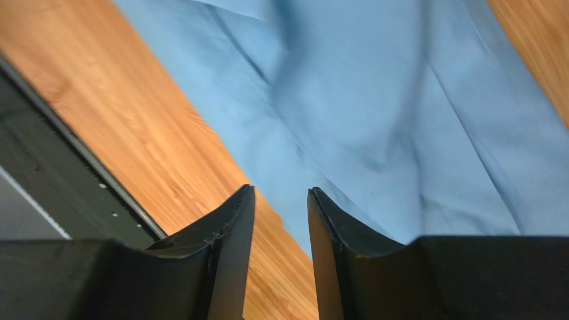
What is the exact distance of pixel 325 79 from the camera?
10.77 inches

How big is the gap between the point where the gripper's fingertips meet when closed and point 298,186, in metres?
0.161

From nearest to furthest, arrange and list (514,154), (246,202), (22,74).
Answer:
(246,202), (514,154), (22,74)

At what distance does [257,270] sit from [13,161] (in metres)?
0.370

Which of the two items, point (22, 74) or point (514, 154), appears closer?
point (514, 154)

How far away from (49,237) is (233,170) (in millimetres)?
336

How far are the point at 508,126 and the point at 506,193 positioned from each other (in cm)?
6.5

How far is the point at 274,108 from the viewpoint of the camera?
0.289m

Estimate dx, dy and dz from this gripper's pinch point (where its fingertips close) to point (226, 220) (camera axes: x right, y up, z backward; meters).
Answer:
(-0.018, -0.003, 0.054)

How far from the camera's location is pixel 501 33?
23.2cm

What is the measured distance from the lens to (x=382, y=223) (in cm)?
30.5

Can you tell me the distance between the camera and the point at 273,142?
11.96 inches

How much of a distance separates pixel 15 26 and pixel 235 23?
267 mm

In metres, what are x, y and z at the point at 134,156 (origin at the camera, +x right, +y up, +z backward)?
(-0.182, 0.004, -0.354)

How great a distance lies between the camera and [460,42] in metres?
0.240

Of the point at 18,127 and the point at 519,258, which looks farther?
the point at 18,127

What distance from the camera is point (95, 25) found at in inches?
12.01

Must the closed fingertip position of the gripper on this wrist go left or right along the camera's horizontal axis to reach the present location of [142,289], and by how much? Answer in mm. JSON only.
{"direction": "left", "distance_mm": 20}

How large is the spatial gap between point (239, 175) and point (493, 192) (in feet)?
0.846

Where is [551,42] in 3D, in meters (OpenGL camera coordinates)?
(0.218, 0.093, -0.229)

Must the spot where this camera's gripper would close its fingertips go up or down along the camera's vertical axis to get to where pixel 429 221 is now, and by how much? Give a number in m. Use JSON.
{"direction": "down", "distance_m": 0.048}

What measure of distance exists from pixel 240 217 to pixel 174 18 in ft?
0.831

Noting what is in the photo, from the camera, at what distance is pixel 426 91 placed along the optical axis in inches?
10.21

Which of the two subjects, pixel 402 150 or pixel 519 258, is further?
pixel 402 150

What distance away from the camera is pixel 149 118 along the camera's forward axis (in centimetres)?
33.1

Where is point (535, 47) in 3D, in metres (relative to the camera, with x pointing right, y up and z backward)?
(0.208, 0.091, -0.232)

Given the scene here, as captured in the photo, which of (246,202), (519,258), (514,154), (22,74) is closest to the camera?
(519,258)
